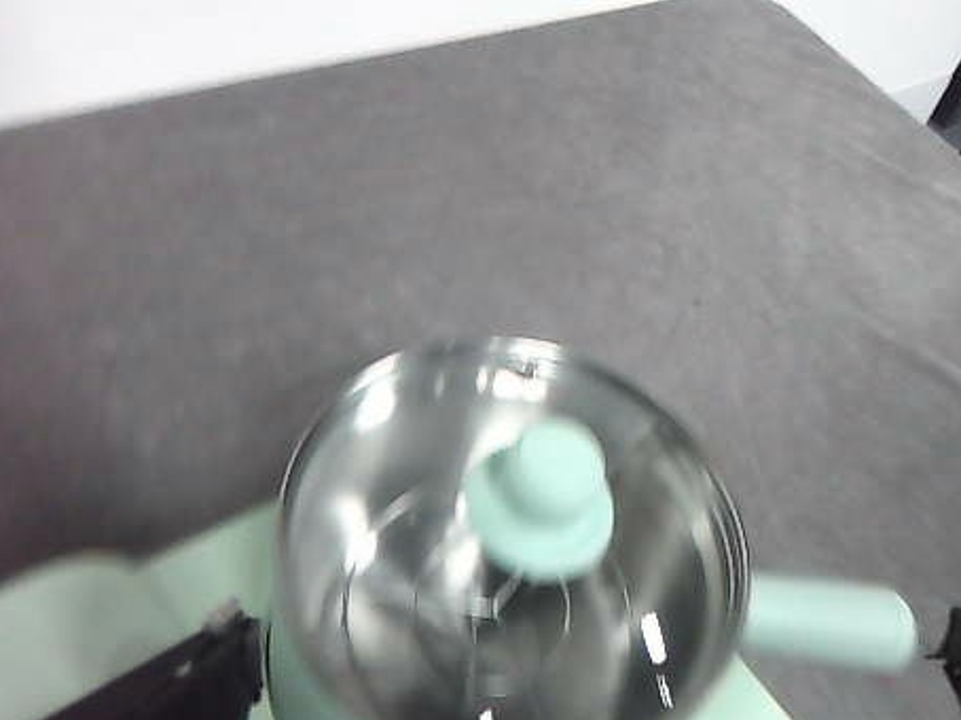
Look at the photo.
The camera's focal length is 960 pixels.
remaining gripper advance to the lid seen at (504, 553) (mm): 153
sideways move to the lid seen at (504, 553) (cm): left by 3.2
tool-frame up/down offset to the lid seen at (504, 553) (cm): down by 7.3
